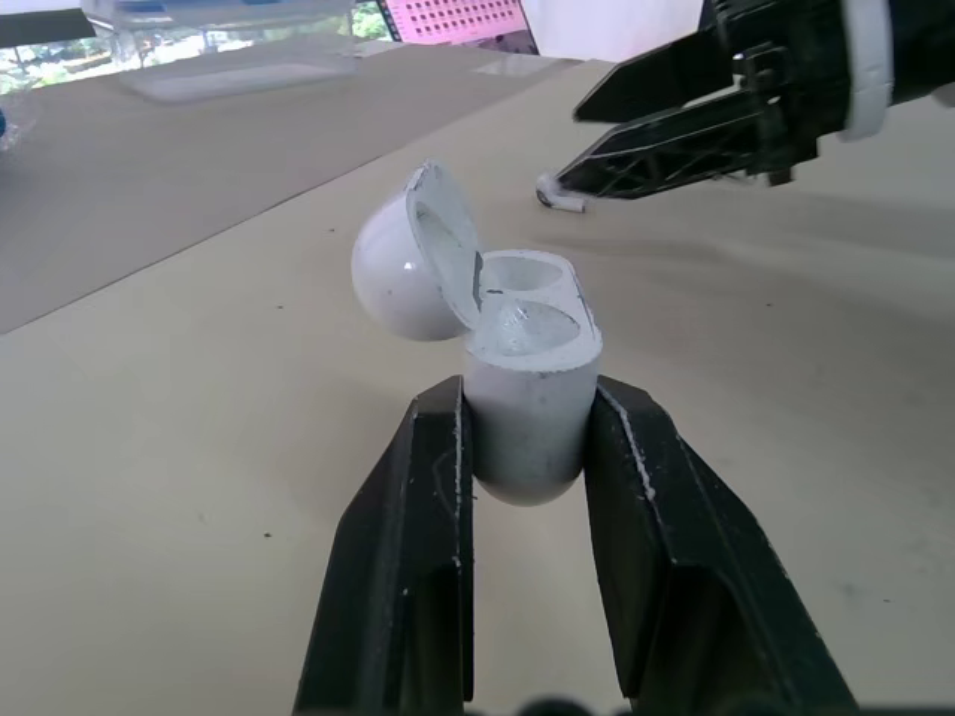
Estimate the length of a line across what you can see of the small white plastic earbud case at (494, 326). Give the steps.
Real span ~ 4.5 cm
Opposite edges: (404, 190), (581, 457)
Span in the image = sqrt((581 - 404)**2 + (457 - 190)**2) = 320 px
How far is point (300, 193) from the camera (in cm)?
29.9
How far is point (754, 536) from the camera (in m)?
0.063
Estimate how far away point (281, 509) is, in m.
0.137
